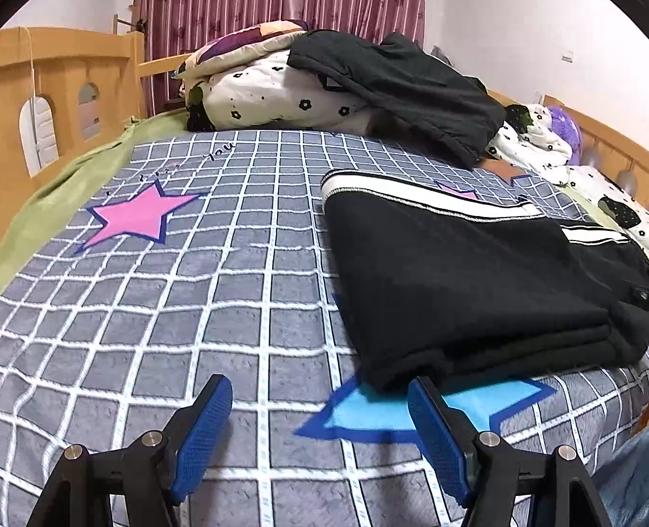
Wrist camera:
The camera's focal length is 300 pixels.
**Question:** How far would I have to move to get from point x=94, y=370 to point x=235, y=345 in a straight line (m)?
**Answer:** 0.100

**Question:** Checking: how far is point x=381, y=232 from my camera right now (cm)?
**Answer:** 22.5

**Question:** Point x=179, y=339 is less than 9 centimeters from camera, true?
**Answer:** No

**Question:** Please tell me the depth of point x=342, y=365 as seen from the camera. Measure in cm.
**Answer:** 16.4

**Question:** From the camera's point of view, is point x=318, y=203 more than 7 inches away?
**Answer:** Yes

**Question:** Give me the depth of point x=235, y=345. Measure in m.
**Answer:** 0.168

